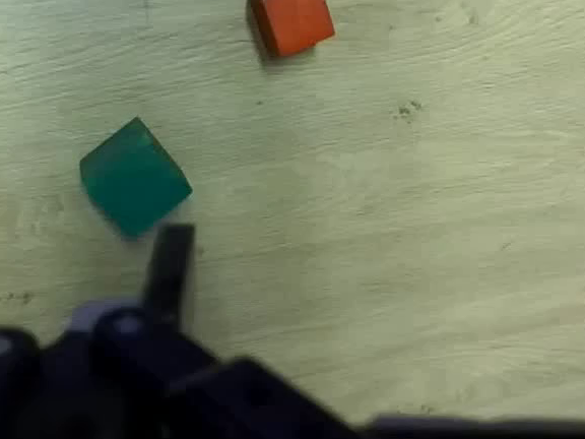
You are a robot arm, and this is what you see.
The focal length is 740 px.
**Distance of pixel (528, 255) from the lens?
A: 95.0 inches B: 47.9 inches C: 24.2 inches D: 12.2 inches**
C

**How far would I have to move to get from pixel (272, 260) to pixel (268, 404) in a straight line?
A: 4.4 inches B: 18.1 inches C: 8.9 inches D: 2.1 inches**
B

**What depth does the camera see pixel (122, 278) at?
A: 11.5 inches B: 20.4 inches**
B

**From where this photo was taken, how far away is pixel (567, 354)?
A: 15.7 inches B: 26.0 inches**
B

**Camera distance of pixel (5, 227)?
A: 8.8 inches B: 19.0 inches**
B

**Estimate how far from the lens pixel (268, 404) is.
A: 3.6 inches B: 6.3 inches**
A

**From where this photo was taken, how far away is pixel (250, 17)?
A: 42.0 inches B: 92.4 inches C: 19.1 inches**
C

